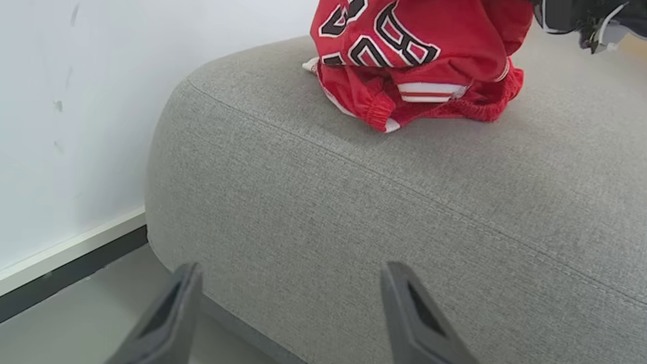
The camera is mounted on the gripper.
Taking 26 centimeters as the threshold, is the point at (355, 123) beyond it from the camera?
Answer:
Yes.
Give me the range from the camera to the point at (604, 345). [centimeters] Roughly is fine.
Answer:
Maybe 31 centimeters.
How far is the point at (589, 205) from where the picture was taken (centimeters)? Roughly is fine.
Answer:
Close to 36 centimeters.
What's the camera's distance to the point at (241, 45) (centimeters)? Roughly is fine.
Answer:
Approximately 72 centimeters.
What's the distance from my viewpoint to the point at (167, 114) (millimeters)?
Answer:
The depth is 458 millimeters.
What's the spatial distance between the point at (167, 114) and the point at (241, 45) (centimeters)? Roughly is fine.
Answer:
The distance is about 30 centimeters.
